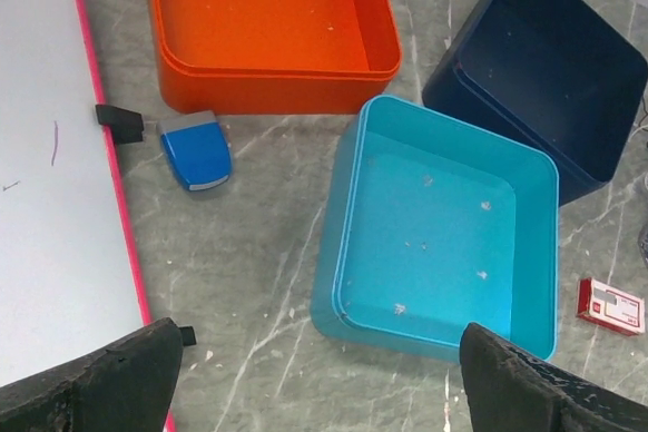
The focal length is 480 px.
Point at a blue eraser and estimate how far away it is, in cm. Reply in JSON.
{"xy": [190, 133], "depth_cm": 34.6}
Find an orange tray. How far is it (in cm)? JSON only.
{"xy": [288, 77], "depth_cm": 34.8}
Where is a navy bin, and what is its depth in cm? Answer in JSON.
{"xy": [541, 75], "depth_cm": 51.7}
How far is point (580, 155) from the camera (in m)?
0.50
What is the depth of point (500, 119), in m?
0.41
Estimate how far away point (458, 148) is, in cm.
42.2
